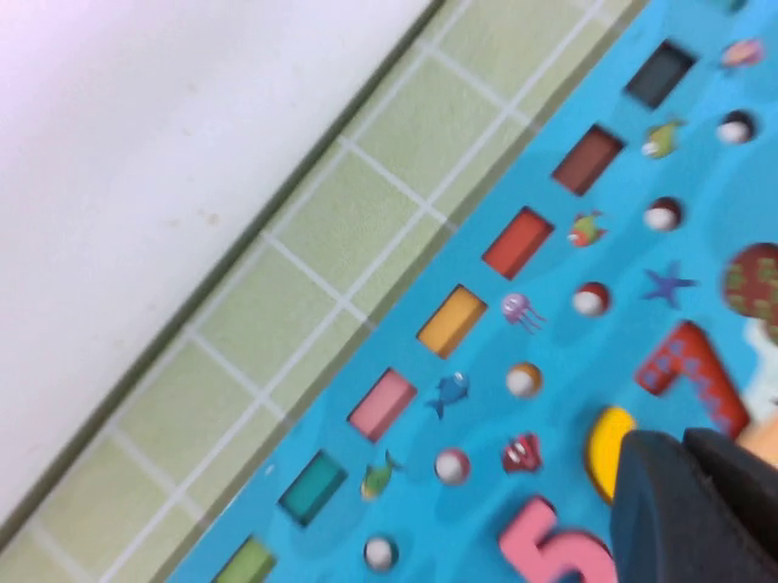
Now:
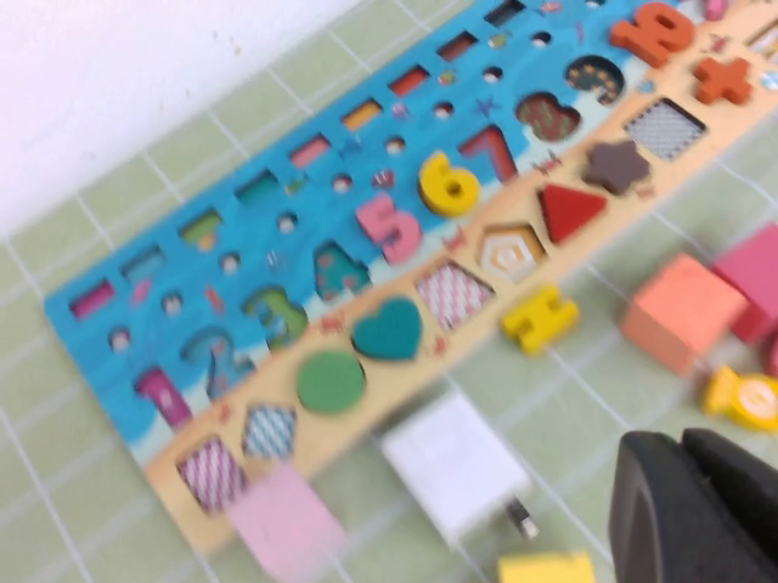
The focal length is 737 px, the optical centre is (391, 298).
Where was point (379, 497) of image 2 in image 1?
out of view
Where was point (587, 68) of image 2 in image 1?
out of view
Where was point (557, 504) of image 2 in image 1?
out of view
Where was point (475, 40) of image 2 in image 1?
[620, 143]
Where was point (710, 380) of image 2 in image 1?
out of view
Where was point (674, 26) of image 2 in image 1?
out of view
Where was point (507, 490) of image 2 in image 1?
out of view
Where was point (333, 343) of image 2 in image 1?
out of view
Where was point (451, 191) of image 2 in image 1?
hidden
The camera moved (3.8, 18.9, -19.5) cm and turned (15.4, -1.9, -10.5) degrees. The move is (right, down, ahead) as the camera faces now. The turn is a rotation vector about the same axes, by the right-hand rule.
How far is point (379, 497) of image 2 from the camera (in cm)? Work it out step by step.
Match in image 1: out of view, so can't triangulate
Estimated depth ≈ 35.6 cm
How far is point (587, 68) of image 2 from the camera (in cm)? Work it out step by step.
Match in image 1: out of view, so can't triangulate
Estimated depth ≈ 44.1 cm
